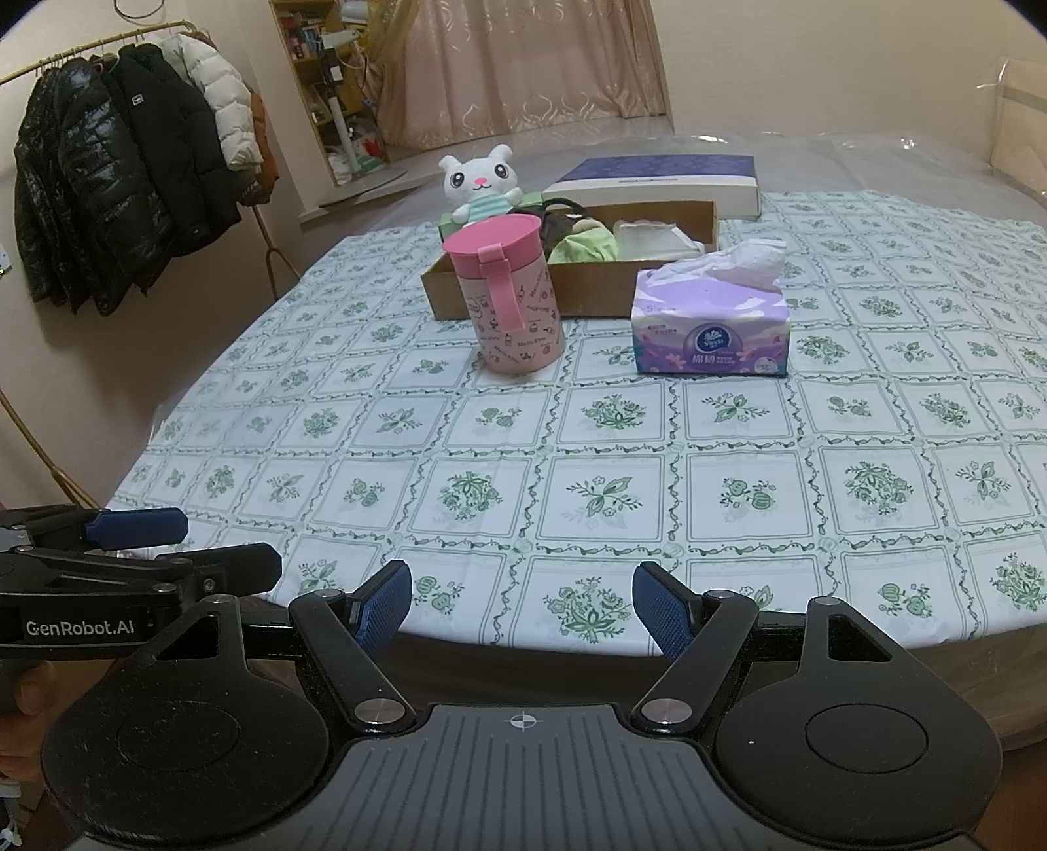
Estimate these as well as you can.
If the arm picks up the purple soft tissue pack and sets it down on the pink cup, is its sideways motion in the image rightward? -> No
What sign is the purple soft tissue pack's horizontal offset from centre if rightward counts as positive, positive or negative? -> Positive
From the viewpoint of someone looking out from the camera, is the patterned cloth at (x=351, y=435) on their right or left? -> Left
If the rule is 'grab the white plush cat unless it is farther from the camera than the purple soft tissue pack', should the white plush cat be grabbed? -> No
